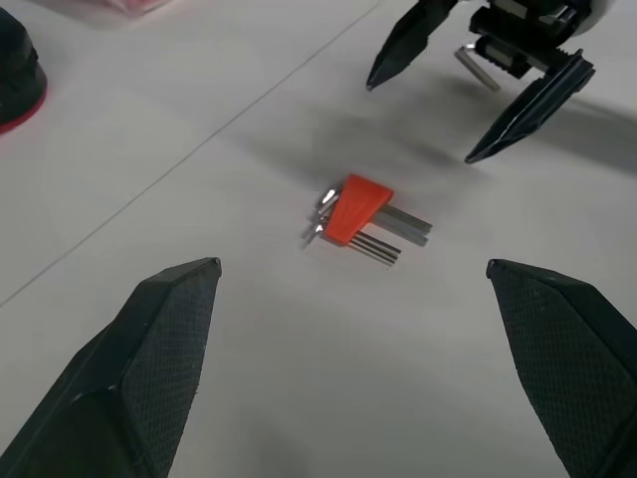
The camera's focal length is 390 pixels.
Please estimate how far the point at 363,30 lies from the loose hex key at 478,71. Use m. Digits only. 0.118
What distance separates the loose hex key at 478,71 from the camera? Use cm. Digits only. 32.5
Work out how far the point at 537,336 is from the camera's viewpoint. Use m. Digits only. 0.081
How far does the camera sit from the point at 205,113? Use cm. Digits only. 29.4
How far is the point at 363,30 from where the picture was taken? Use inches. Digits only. 14.6
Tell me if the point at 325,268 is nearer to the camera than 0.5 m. Yes
